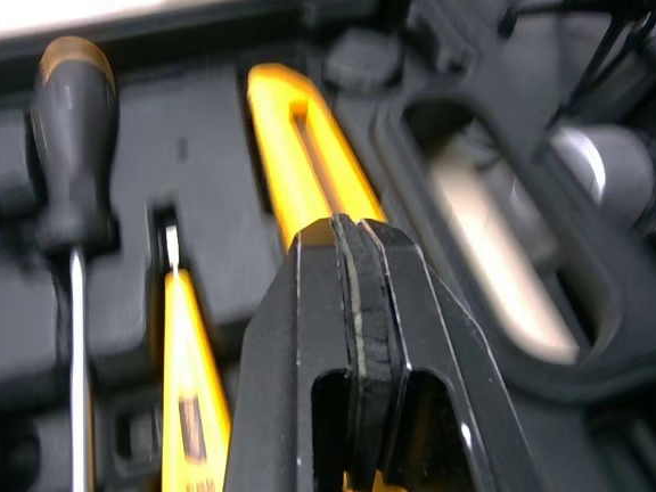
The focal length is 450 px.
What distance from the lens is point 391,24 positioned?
17.6 cm

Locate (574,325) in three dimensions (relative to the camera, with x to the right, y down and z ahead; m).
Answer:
(0.066, 0.021, 0.119)

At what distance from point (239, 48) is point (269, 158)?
0.206ft

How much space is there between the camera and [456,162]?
155mm

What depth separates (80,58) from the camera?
15.3 centimetres

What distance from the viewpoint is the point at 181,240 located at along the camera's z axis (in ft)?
0.42

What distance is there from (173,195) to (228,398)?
6.4 cm

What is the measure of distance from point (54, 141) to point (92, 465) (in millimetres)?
101

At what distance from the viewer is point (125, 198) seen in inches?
5.40

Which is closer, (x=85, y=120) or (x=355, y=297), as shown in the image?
(x=355, y=297)

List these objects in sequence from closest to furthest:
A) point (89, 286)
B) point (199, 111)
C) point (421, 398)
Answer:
point (421, 398) < point (89, 286) < point (199, 111)

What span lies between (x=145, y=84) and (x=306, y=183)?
8.7 cm

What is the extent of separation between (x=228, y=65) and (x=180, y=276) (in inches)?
3.60

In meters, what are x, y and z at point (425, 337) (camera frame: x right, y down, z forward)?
(0.013, 0.013, 0.061)

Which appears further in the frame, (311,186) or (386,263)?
(311,186)

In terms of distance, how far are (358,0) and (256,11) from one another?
38 millimetres

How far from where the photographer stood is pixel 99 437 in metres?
0.10

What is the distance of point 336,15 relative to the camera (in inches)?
6.60

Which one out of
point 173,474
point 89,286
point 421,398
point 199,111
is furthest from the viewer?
point 199,111

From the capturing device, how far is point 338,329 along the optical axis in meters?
0.06

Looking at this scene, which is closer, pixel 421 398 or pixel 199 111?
pixel 421 398

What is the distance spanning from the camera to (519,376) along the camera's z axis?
98mm

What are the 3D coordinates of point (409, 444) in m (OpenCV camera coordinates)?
(0.012, 0.028, 0.063)
